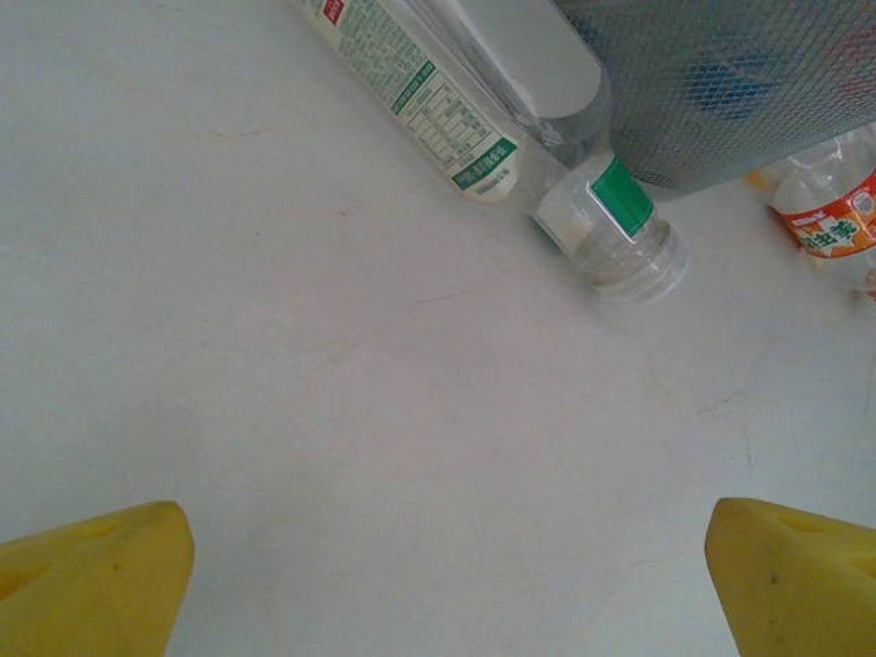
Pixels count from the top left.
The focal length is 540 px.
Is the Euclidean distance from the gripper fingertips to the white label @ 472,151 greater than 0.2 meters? no
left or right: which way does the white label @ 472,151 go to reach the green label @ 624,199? right
